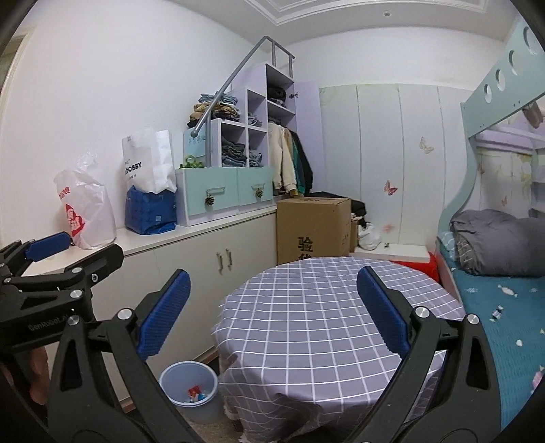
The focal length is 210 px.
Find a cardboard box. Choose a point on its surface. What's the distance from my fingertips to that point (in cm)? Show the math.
Where the fingertips would meet: pixel (275, 268), depth ~ 12.9 cm
Cardboard box: pixel (354, 239), depth ~ 159.2 cm
Ahead = object depth - fingertip depth = 159.2 - 12.9 = 146.3 cm
Right of the fingertips ~ 65.0 cm
Down from the fingertips ~ 19.3 cm
Straight-line distance = sqrt(ahead**2 + right**2 + down**2) = sqrt(146.3**2 + 65.0**2 + 19.3**2) = 161.2 cm
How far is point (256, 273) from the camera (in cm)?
133.7
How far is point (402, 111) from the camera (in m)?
1.451
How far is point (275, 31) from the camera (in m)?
1.701
